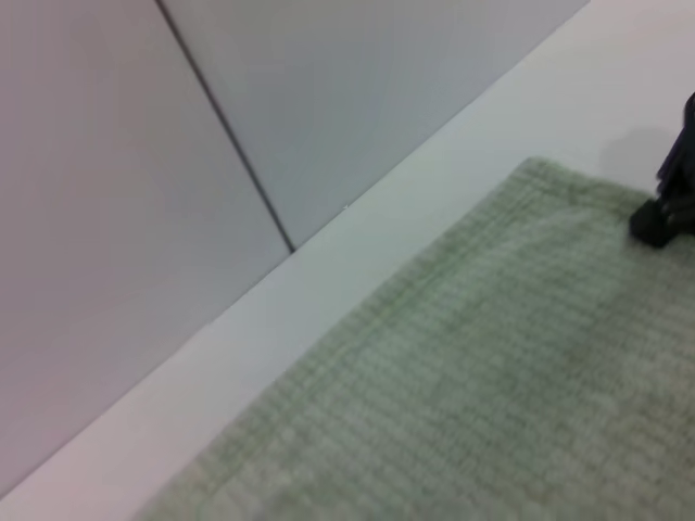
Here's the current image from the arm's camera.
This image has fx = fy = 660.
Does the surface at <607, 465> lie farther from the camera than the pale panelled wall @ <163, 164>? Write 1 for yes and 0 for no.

0

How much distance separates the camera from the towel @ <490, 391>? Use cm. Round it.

33 cm

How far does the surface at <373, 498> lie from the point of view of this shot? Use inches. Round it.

12 in

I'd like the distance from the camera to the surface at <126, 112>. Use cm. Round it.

36 cm

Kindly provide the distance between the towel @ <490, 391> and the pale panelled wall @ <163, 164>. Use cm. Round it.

22 cm

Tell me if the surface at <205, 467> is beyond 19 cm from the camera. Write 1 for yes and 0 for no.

1

